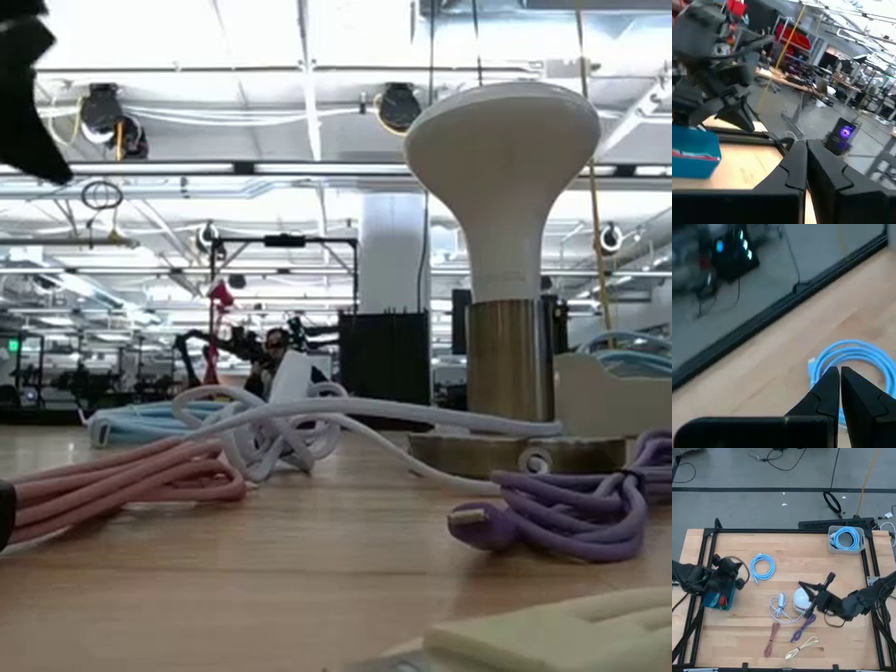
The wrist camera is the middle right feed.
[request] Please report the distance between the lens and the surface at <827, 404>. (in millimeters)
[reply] 64
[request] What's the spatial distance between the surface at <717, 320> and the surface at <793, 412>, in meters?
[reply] 2.041
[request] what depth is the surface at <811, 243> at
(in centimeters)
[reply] 250.1
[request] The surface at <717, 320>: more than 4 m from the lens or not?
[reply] no
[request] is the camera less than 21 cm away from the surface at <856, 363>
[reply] no
